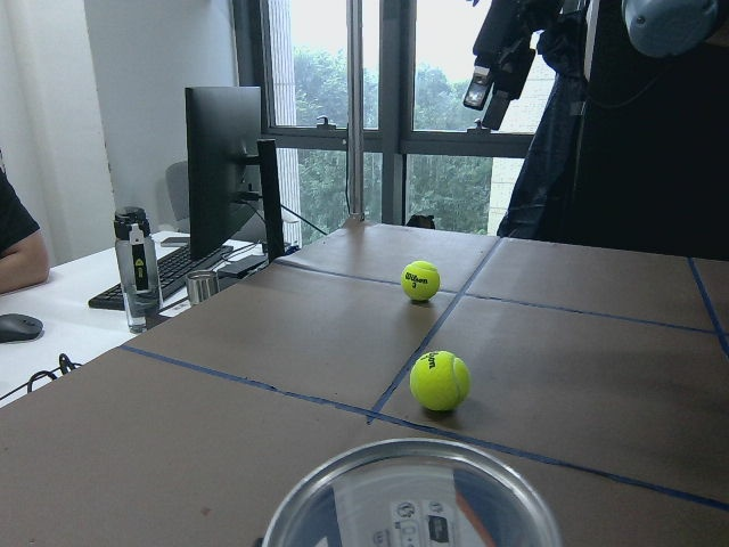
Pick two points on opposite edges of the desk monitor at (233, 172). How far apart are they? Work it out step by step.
True size ~ 31.5 cm
Opposite edges: (231, 87), (236, 232)
Size in the image = sqrt((236 - 231)**2 + (232 - 87)**2) = 145 px
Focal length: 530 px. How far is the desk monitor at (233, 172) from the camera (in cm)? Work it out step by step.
Depth = focal length * true size / size in the image = 530 * 31.5 / 145 = 115.1 cm
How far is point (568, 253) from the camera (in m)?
1.185
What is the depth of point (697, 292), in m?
0.968
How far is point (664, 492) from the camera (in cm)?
49.2
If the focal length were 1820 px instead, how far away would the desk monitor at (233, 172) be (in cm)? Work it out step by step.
Depth = focal length * true size / size in the image = 1820 * 31.5 / 145 = 395.4 cm
